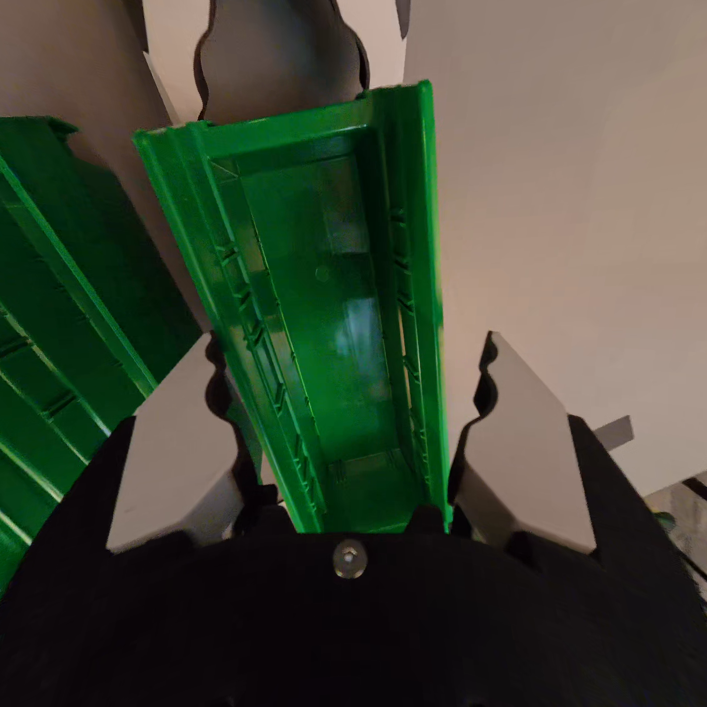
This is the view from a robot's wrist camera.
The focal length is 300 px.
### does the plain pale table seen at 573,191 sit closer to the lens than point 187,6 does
no

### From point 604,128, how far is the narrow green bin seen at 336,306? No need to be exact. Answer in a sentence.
The segment joining point 604,128 and the narrow green bin seen at 336,306 has a length of 254 millimeters.

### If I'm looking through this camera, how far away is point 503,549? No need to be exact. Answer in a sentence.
By my estimate, point 503,549 is 63 millimeters from the camera.

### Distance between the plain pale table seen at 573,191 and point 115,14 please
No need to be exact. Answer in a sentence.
Between the plain pale table seen at 573,191 and point 115,14, the distance is 344 millimeters.

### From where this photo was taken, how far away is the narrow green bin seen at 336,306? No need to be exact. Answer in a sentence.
The estimated depth of the narrow green bin seen at 336,306 from the camera is 231 millimeters.

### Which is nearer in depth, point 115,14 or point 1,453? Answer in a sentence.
Checking point 115,14 against point 1,453, the one with less depth is point 115,14.

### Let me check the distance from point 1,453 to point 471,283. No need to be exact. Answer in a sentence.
Measured point to point, point 1,453 and point 471,283 are 385 millimeters apart.

